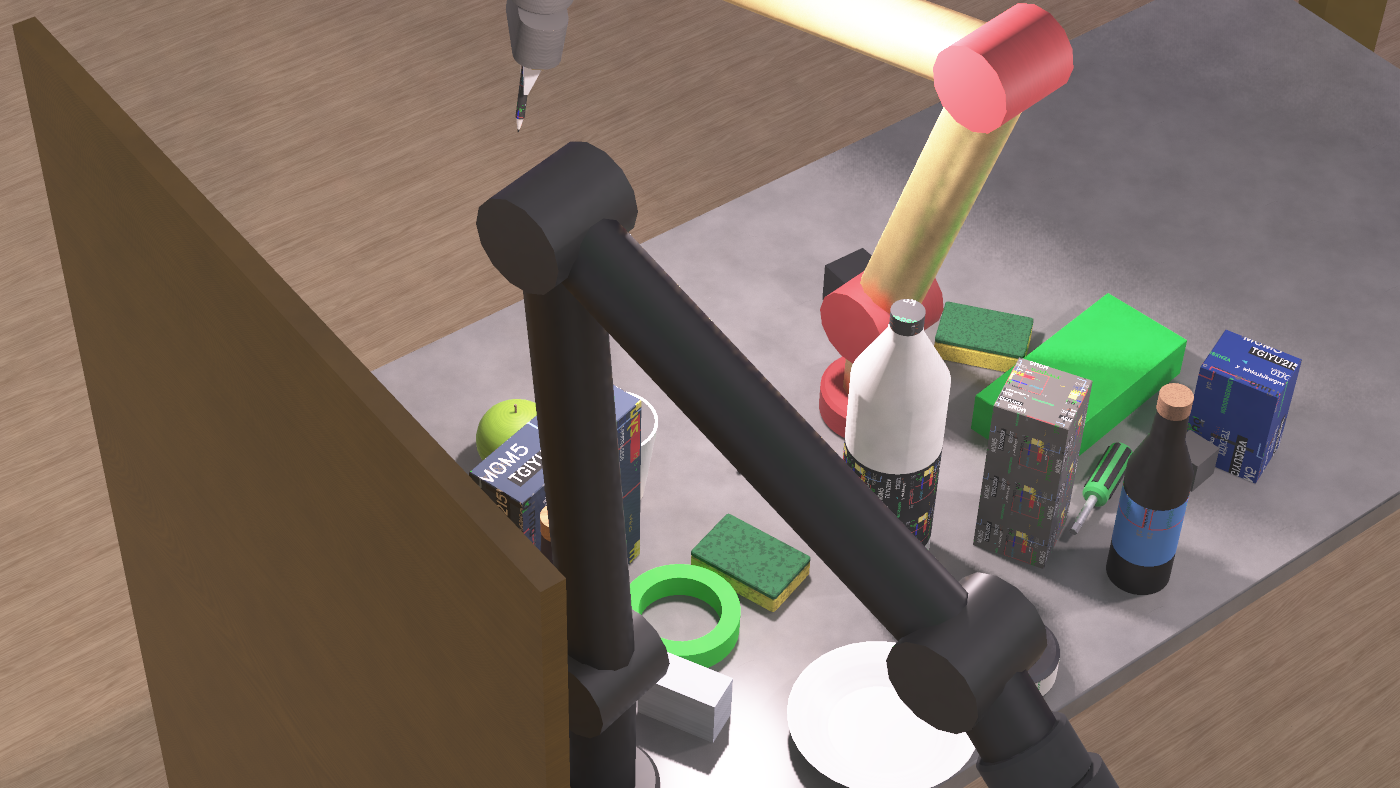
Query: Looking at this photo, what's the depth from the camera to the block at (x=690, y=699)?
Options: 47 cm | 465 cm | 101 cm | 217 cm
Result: 217 cm
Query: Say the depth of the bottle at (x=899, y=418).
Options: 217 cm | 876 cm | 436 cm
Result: 217 cm
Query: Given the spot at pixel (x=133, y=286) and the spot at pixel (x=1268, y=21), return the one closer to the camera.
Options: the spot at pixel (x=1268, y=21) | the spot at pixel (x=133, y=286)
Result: the spot at pixel (x=133, y=286)
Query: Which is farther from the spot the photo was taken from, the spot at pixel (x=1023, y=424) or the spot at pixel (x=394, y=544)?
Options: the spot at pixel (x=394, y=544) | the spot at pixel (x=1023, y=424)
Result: the spot at pixel (x=1023, y=424)
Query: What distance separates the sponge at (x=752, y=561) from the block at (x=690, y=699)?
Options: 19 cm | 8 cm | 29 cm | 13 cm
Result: 19 cm
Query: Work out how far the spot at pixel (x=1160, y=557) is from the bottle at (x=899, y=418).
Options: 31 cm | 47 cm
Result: 31 cm
